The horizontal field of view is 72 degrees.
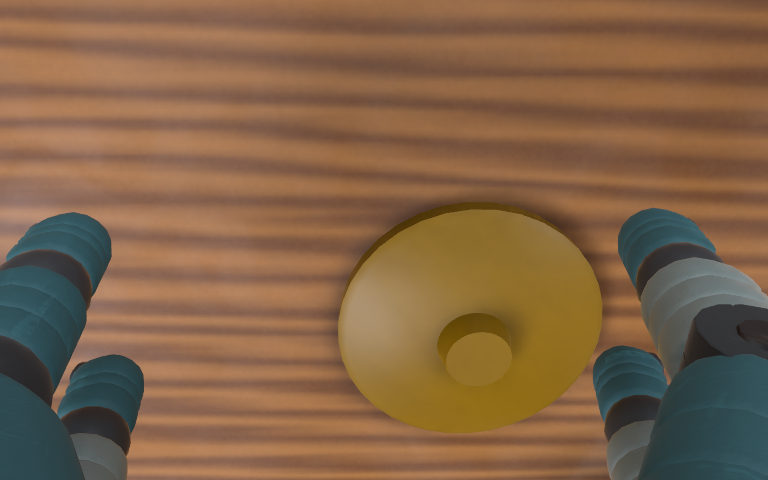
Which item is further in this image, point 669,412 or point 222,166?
point 222,166

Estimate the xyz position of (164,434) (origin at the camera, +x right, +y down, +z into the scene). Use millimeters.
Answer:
(-90, 79, 217)

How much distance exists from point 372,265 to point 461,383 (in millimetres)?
57

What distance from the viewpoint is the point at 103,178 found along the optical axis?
0.565 feet

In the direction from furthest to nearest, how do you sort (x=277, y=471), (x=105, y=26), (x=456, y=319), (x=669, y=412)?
(x=277, y=471)
(x=456, y=319)
(x=105, y=26)
(x=669, y=412)

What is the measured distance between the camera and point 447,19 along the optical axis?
0.156m

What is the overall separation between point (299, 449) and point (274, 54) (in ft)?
0.515

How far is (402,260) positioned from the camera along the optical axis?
0.580 feet

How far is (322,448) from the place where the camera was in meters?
0.223

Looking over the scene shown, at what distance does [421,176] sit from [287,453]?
13.2 centimetres

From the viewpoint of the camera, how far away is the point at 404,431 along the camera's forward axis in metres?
0.220

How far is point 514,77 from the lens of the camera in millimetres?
163

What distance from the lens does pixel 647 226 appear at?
11.1 cm

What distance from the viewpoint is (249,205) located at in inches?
6.99

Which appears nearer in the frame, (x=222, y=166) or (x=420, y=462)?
(x=222, y=166)

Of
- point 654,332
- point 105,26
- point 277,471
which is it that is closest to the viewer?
point 654,332

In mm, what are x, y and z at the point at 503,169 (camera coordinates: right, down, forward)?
(39, -23, 175)

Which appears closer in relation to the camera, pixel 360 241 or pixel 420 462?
pixel 360 241

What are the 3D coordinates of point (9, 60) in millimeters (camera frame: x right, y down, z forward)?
(-110, -53, 157)

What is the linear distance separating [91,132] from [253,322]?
8.3 centimetres

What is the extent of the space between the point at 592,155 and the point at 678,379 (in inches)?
4.66

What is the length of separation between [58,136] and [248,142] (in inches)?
2.32

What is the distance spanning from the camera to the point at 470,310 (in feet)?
0.593
